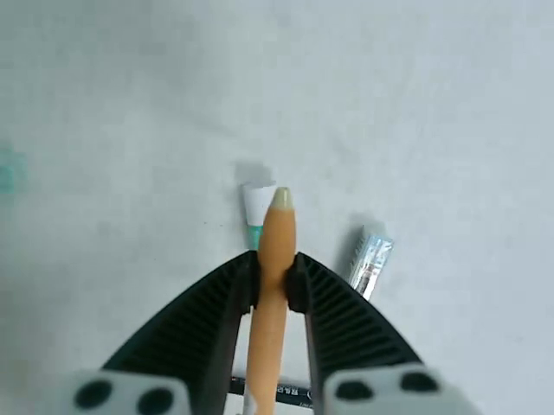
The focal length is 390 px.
The depth of the orange wooden pencil located at (280, 230) is 13.2 cm.
The photo places the surface at (461, 25) at a depth of 20.7 cm.
The range from the camera to the surface at (356, 178) is 22.5 cm.
Seen from the camera, the surface at (245, 165) lies at a depth of 21.9 cm.
The surface at (96, 41) appears at a camera distance of 19.8 cm.
The orange wooden pencil located at (280, 230) and the surface at (96, 41) are 14.8 cm apart.
Comparing the surface at (82, 47) and the surface at (464, 275), the more distant object is the surface at (464, 275).
The distance from the camera to the surface at (107, 126) is 20.9 cm.
